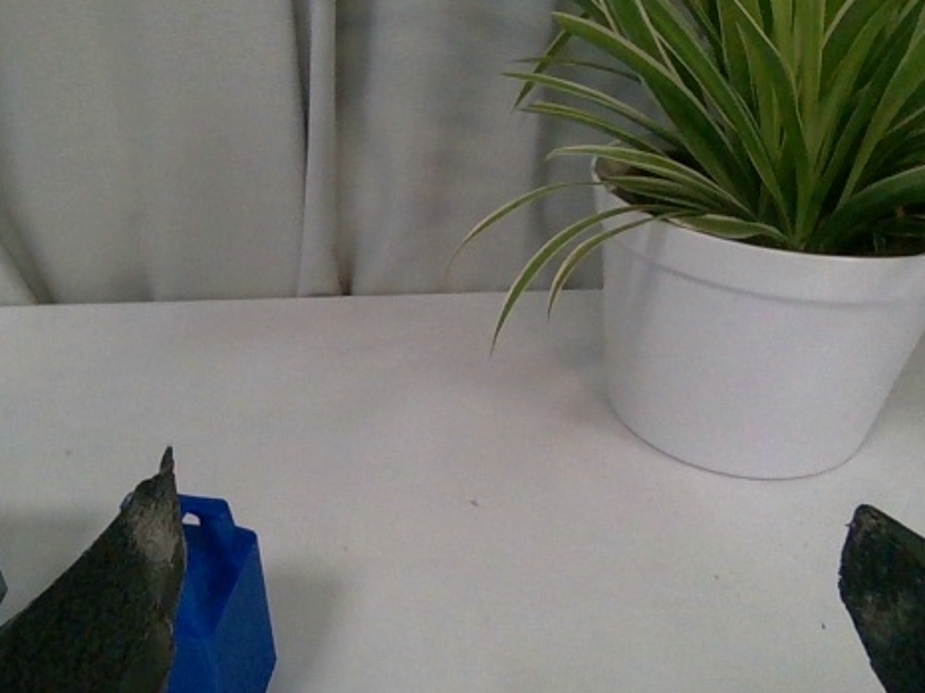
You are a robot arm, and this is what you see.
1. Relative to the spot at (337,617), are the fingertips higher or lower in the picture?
Higher.
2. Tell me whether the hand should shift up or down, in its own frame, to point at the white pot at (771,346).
Down.
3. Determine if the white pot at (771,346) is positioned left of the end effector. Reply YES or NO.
NO.
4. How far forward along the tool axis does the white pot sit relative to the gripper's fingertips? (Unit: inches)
About 8.8 inches.
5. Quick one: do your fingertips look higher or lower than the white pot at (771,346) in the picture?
Lower.
